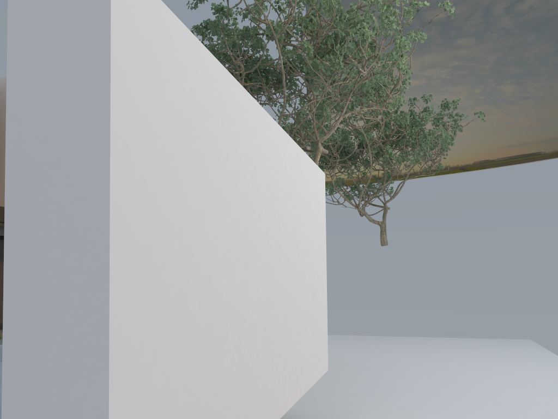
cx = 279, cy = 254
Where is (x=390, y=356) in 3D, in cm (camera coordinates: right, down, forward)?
(243, 221, 1048)

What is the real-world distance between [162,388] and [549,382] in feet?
25.1

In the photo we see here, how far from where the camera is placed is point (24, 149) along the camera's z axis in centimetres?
189

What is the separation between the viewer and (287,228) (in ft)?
13.6

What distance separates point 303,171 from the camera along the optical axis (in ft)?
15.6

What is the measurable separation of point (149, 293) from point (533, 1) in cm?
1894

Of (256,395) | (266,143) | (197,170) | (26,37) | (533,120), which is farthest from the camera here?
(533,120)

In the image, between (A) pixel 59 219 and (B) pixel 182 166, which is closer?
(A) pixel 59 219

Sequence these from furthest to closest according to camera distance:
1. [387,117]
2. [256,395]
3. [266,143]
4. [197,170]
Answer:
1. [387,117]
2. [266,143]
3. [256,395]
4. [197,170]

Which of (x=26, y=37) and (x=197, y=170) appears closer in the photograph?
(x=26, y=37)

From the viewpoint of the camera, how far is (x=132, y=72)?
1930 mm

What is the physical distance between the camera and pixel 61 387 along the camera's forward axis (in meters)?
1.80

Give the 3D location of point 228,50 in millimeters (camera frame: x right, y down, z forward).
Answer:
(-714, -2895, 6817)

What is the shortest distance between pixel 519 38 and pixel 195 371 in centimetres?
1835

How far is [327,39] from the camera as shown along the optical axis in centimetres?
738

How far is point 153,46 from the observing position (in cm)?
209

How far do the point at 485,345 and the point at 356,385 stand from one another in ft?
19.1

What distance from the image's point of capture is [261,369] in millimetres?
3382

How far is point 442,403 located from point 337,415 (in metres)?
1.61

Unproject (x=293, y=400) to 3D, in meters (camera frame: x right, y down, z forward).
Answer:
(0.13, 1.26, 4.18)

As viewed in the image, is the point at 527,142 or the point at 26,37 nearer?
the point at 26,37

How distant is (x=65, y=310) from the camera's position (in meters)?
1.80

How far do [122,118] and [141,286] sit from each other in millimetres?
661
